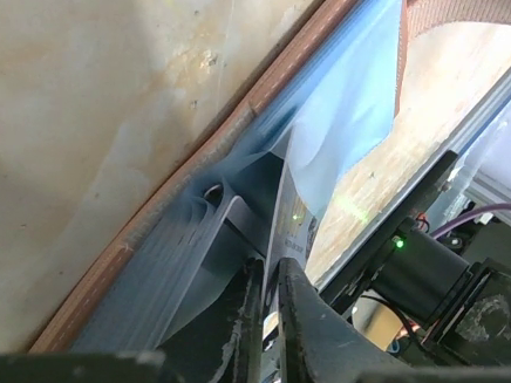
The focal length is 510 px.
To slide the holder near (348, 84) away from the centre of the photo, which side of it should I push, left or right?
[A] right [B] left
[B] left
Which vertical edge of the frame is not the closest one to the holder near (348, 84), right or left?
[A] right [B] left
[B] left
